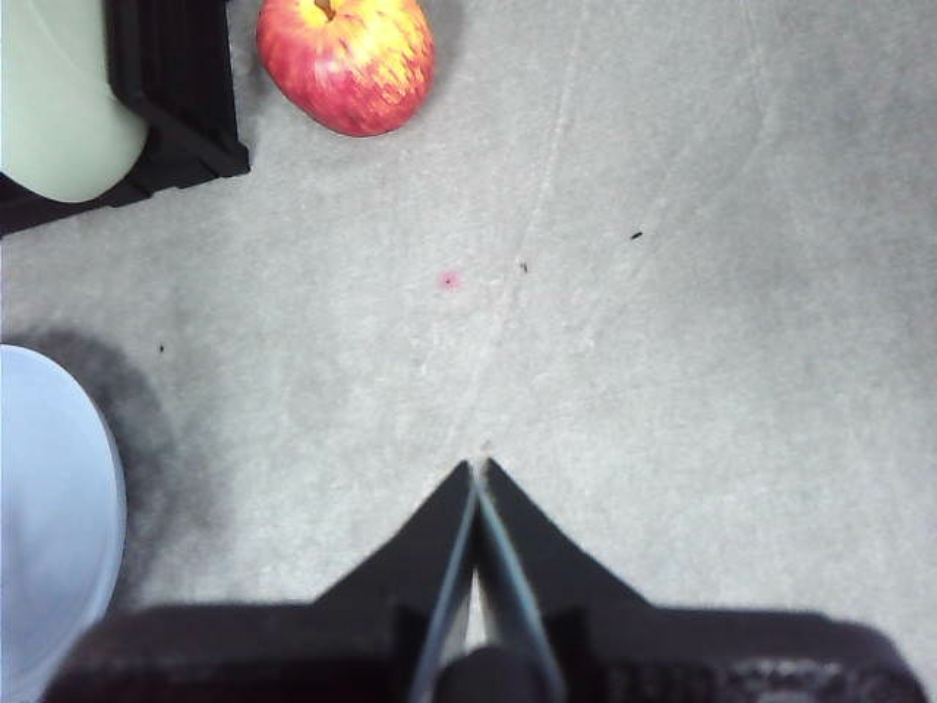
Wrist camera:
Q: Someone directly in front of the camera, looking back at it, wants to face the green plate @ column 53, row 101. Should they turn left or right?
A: right
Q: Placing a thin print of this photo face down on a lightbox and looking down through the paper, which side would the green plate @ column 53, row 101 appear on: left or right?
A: right
